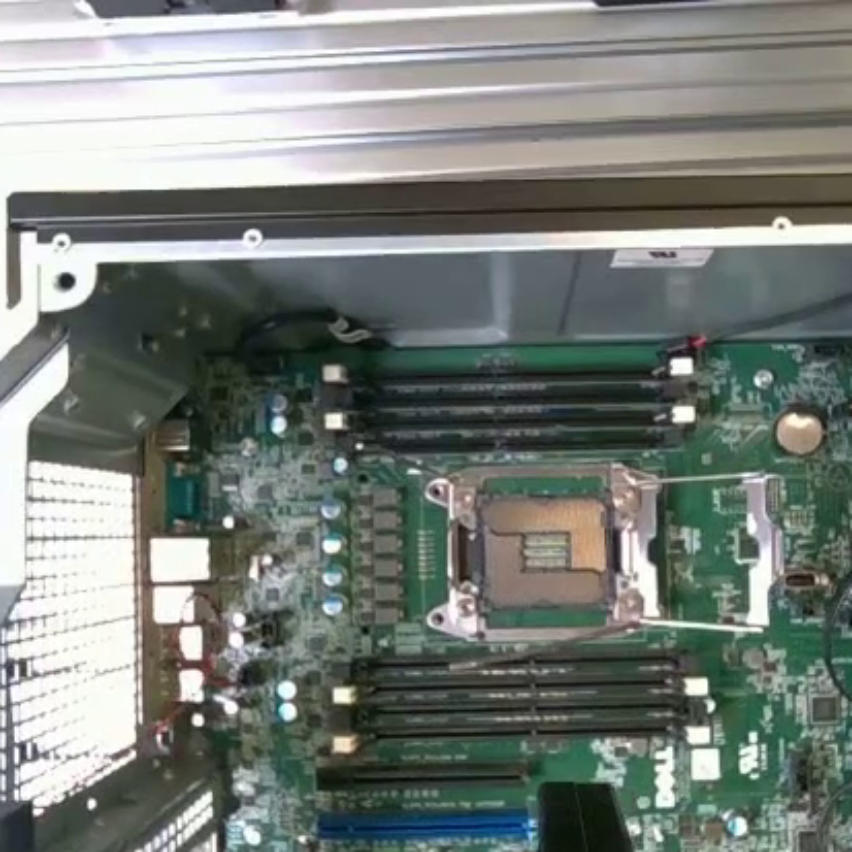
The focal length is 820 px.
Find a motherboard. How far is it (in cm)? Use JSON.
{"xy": [504, 568], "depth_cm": 35.5}
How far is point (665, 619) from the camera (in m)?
0.355
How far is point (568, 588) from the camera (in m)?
0.354
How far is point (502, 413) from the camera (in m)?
0.359
